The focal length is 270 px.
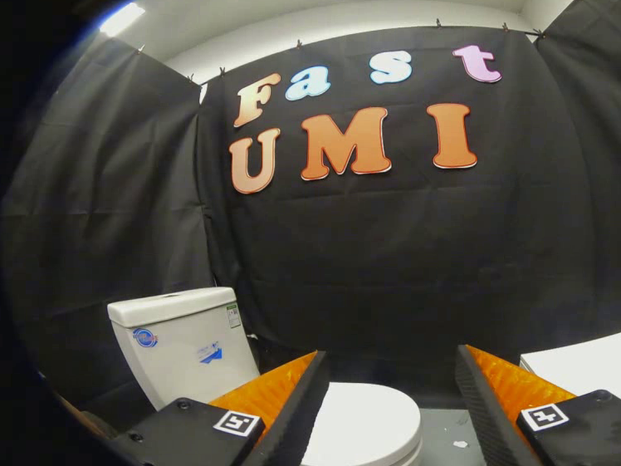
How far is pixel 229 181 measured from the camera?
151.7cm

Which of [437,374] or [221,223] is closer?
[437,374]

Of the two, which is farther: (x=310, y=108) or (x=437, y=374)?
(x=310, y=108)

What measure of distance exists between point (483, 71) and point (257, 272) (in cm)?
157.5

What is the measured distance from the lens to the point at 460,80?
89.3 cm

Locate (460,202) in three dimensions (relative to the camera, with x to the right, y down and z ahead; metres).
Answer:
(0.555, -0.141, 0.906)

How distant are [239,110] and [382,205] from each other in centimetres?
118.3

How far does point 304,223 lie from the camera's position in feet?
4.065

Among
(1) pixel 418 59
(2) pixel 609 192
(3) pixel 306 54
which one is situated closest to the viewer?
(2) pixel 609 192

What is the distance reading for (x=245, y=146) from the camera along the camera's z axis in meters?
1.468

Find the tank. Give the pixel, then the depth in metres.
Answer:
[181, 342], 0.525 metres

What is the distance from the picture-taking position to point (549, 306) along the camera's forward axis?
2.333 ft

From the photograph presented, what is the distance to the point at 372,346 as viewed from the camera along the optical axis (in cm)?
108.0

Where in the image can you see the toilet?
[364,429]

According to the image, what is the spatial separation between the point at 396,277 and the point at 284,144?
90.6cm

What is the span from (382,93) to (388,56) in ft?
0.985

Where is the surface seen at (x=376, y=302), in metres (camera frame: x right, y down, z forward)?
(0.263, 0.332, 1.067)

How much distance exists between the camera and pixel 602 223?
591 millimetres

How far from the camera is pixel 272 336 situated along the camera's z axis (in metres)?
1.381
